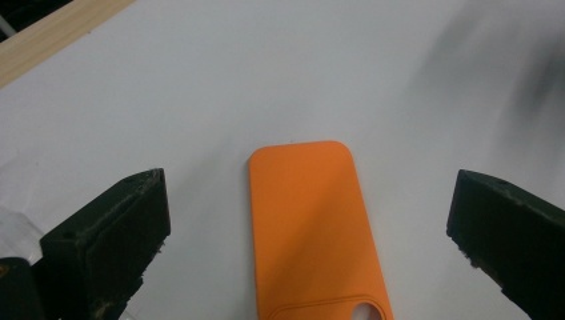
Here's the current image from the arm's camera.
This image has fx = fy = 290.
(1) Let me know the depth of point column 111, row 100.
1: 0.249 m
2: 0.130 m
Solution: 1
(2) So is point column 305, row 294 further from the camera than 0.3 m, would you say?
1: Yes
2: No
Solution: 2
(3) Checking: how far is point column 409, row 56 from my camera right now?
1: 0.273 m
2: 0.489 m
Solution: 1
(4) Looking at this photo, what's the depth of point column 161, row 263?
1: 0.184 m
2: 0.091 m
3: 0.045 m
Solution: 1
(5) Depth of point column 297, row 295 from the viewer?
1: 0.163 m
2: 0.035 m
3: 0.355 m
4: 0.075 m
Solution: 1
(6) Between point column 305, row 294 and point column 111, row 100, how far is it?
1: 0.153 m
2: 0.223 m
3: 0.106 m
Solution: 2
